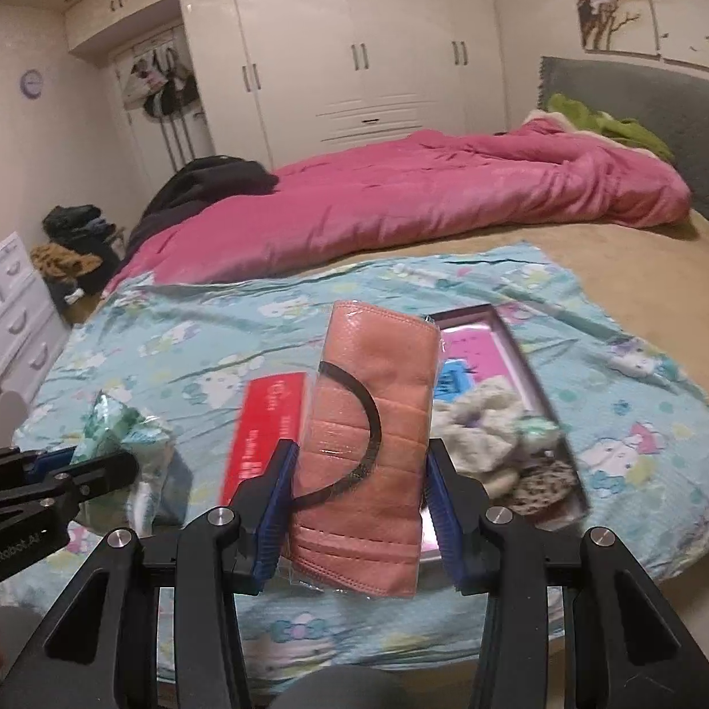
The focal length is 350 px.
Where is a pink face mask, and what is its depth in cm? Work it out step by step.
Location: (359, 475)
Opposite edges: (303, 442), (425, 454)
Span in the image = √((425 − 303)² + (454 − 442)²) = 123 px
Real span ≈ 3.5 cm
Depth = focal length × real span ÷ span in the image = 350 × 3.5 ÷ 123 = 10.0 cm
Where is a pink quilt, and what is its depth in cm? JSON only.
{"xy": [426, 186], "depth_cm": 72.0}
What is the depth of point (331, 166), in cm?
134.0
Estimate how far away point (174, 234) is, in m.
0.868
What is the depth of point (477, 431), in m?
0.263
